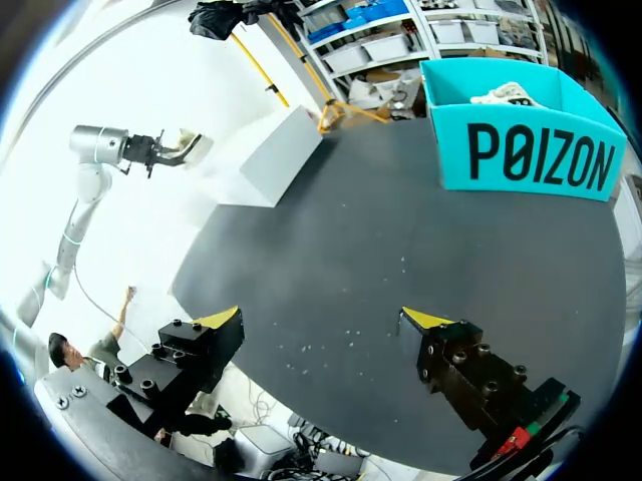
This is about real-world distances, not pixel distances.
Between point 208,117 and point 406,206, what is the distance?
171.9cm

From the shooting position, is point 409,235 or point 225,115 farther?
point 225,115

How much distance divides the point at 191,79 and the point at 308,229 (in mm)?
1774

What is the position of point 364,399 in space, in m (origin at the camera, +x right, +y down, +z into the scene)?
(0.052, 0.202, 0.206)

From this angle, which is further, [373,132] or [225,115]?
[225,115]

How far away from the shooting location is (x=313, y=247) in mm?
391

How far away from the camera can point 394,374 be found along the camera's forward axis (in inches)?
8.23

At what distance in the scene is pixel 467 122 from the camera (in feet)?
0.635

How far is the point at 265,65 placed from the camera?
1.613m

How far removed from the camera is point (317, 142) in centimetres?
61.2

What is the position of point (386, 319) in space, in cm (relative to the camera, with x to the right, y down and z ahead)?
(8.3, 10.6, 25.6)

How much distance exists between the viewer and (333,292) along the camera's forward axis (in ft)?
1.046

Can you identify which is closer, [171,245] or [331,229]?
[331,229]

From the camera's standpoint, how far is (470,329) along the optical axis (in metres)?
0.063

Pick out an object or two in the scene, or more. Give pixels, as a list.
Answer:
- teal box [522, 149]

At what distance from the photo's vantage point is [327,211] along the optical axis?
0.426 metres

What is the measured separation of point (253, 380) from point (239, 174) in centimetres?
43.2

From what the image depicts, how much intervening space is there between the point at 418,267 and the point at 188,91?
1.902 meters
